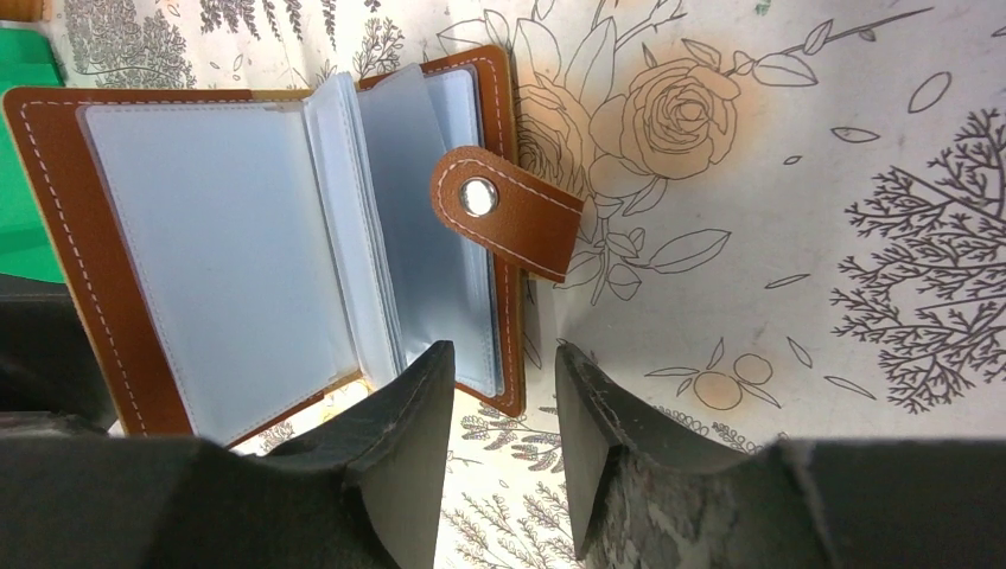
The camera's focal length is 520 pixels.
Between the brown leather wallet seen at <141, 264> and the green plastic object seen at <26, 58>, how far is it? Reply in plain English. My estimate is 27.2 cm.
